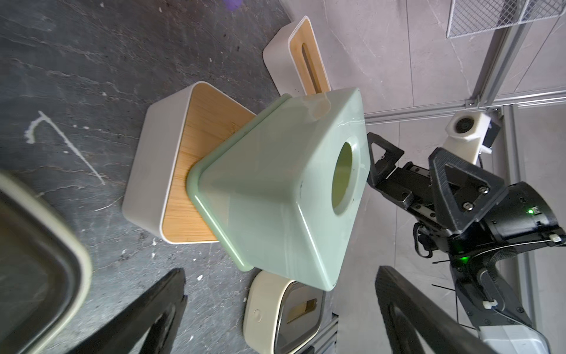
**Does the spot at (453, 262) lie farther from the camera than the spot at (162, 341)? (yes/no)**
Yes

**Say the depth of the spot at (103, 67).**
Looking through the camera, the spot at (103, 67) is about 19.0 cm away.

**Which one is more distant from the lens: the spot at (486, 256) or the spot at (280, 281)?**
In this photo, of the spot at (486, 256) and the spot at (280, 281), the more distant one is the spot at (280, 281).

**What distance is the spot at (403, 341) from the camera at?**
In camera coordinates, the spot at (403, 341) has a depth of 7.9 cm.

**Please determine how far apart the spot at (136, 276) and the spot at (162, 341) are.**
As the crow flies, the spot at (136, 276) to the spot at (162, 341) is 17.7 cm.

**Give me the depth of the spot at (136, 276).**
Looking through the camera, the spot at (136, 276) is about 21.3 cm away.

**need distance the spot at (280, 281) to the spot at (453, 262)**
The segment joining the spot at (280, 281) and the spot at (453, 262) has a length of 25.1 cm.

